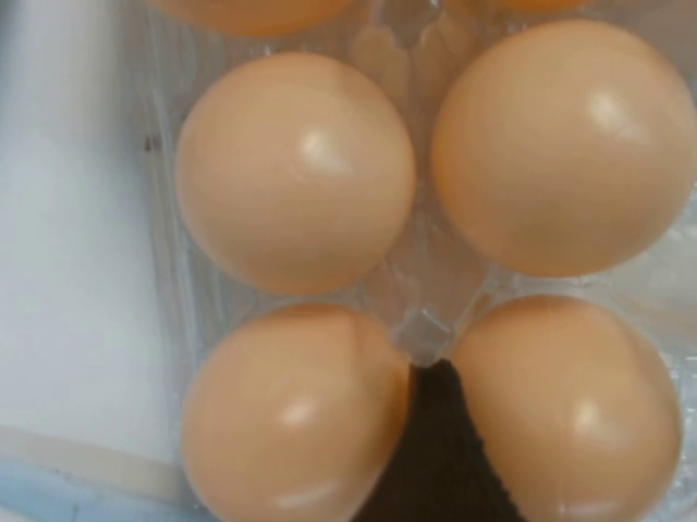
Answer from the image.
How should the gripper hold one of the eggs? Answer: Gently, with light, even pressure.
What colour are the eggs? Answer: The eggs are a light orange-brown.
How distant is pixel column 78, row 401 from the egg at column 566, row 418? I need it in mm. Leave out the unit. Answer: 152
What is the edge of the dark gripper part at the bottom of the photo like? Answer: Its edge has small, jagged ridges.
What's nearer the camera in this picture, the egg at column 566, row 418 or pixel column 110, row 373? Answer: egg at column 566, row 418
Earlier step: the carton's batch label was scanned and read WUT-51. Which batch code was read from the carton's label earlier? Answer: The batch code read earlier was WUT-51.
How far does pixel column 267, row 74 lie from the point of view of this shot? I need it in mm. Leave out the unit. Answer: 124
